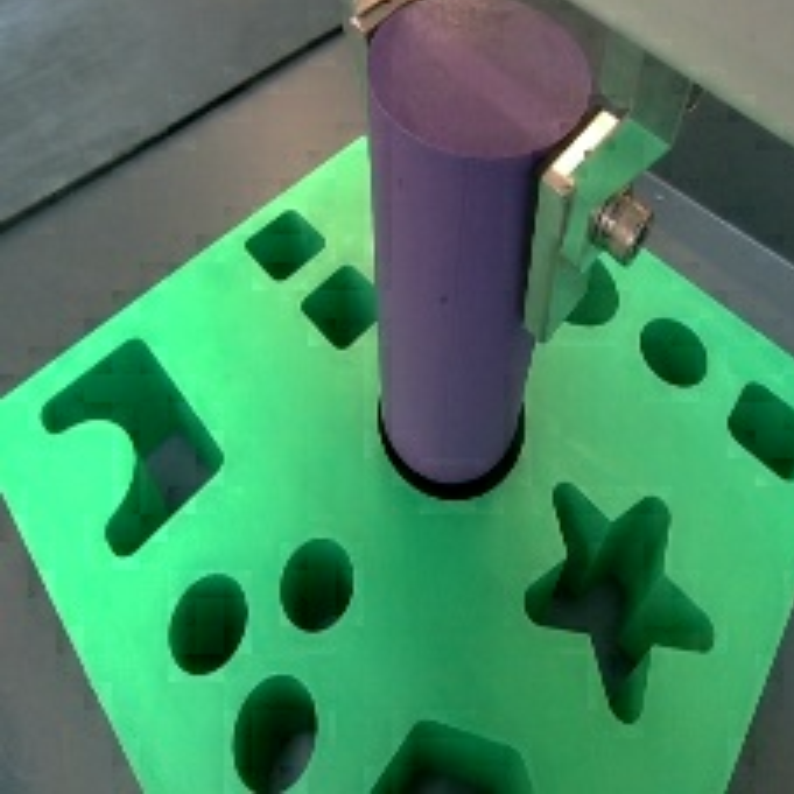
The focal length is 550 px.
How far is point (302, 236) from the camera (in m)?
0.249
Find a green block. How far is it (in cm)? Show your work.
Pixel: (204, 491)
Endpoints: (32, 382), (772, 659)
Span in the image = √((772 − 32)² + (659 − 382)²) = 790 px
Actual span ≈ 25.3 cm
Distance from the camera = focal length × actual span ÷ span in the image = 550 × 25.3 ÷ 790 = 17.6 cm
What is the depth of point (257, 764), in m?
0.162
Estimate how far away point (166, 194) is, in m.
0.326
